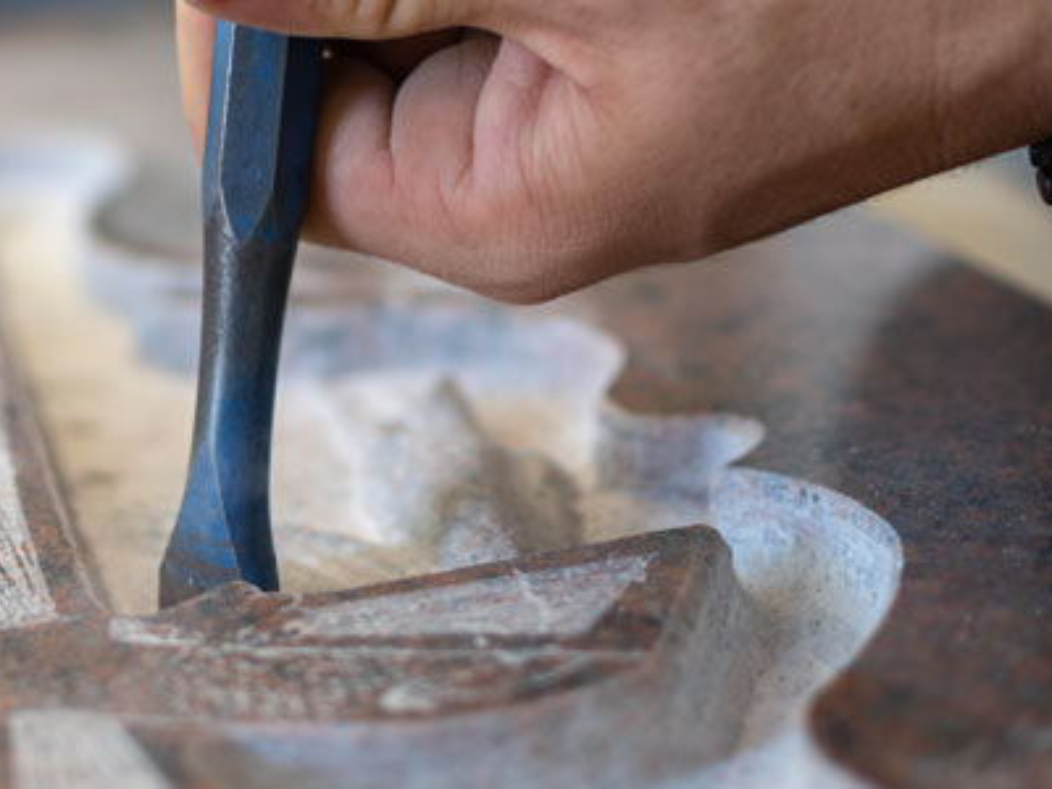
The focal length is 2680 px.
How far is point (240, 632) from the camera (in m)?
0.389
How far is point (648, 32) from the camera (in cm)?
37.3
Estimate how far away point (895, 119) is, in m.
0.379
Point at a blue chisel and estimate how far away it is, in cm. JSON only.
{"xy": [245, 306], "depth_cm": 41.2}
